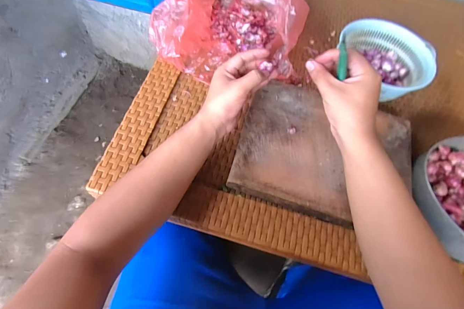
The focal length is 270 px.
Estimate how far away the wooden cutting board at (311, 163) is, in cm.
47.7
